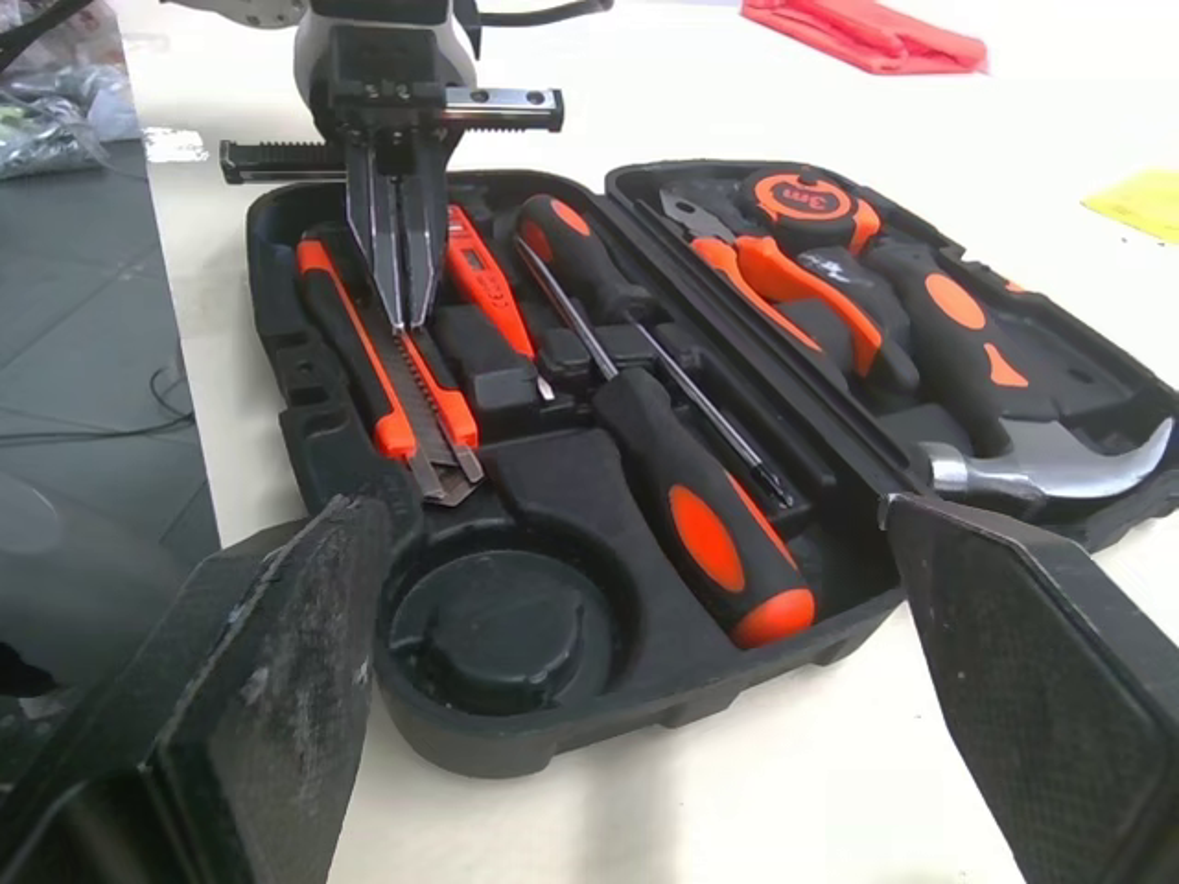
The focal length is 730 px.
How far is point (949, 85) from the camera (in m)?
0.68
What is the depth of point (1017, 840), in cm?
7.1
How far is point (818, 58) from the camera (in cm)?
69.8
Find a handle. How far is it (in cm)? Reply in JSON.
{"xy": [734, 560], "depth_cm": 17.7}
